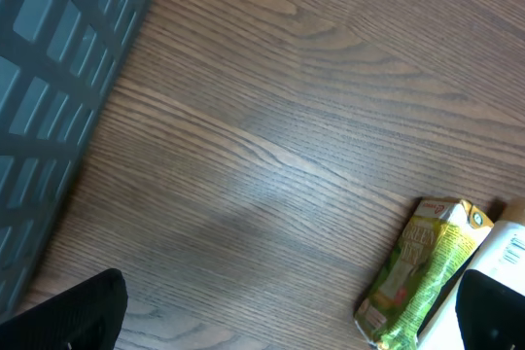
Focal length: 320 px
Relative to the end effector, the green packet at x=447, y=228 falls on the right.
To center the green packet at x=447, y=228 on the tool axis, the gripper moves 12.5 cm right and 7.2 cm down.
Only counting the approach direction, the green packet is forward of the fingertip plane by 13.0 cm.
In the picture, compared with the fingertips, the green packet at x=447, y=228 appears higher.
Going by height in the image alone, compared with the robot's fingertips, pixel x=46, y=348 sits lower.
